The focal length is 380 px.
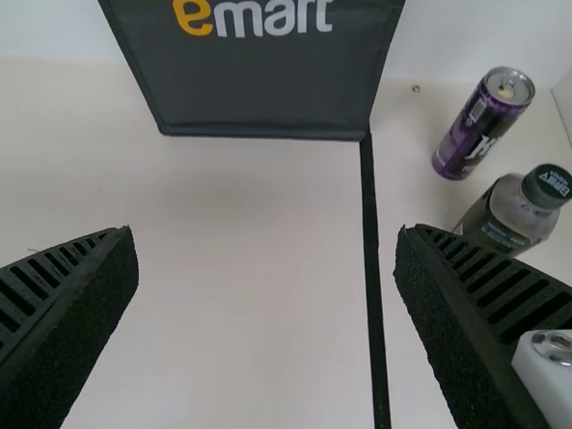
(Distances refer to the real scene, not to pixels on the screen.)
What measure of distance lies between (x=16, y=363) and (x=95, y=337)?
0.03 metres

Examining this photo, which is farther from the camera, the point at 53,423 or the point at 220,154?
the point at 220,154

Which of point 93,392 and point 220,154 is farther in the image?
point 220,154

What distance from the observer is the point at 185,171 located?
51.5cm

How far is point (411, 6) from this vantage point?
0.49 meters

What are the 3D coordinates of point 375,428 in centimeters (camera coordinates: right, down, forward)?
(9.2, 22.0, 38.6)

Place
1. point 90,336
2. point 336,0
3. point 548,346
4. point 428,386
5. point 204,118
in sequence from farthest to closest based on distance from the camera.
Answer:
point 204,118 → point 428,386 → point 336,0 → point 90,336 → point 548,346

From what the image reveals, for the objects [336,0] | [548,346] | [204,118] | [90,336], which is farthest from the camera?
[204,118]

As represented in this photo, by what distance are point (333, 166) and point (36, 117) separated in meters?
0.43

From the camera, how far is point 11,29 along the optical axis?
21.70 inches

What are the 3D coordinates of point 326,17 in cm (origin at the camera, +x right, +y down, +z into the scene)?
(4.0, -19.2, 36.6)

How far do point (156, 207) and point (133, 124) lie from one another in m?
0.14

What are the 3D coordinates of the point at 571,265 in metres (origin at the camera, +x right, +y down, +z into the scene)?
(0.363, 0.065, 0.469)

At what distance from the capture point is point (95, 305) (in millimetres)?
90

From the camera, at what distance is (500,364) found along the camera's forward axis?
0.06m

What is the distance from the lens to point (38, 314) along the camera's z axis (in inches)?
2.97

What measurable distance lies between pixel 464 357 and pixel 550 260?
0.50 metres

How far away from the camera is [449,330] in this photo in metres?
0.08

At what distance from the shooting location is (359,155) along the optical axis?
1.750ft

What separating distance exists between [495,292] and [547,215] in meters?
0.33

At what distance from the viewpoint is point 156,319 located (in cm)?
42.9

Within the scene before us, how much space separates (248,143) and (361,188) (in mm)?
170

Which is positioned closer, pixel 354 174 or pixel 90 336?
pixel 90 336
